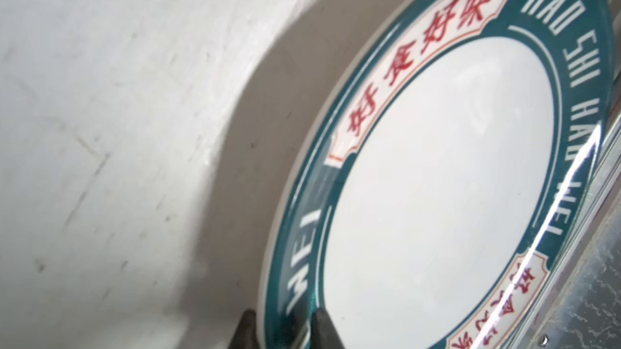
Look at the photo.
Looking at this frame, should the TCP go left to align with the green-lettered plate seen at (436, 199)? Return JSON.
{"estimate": false}
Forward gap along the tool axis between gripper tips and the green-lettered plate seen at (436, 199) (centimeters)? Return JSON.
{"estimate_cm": 3.6}
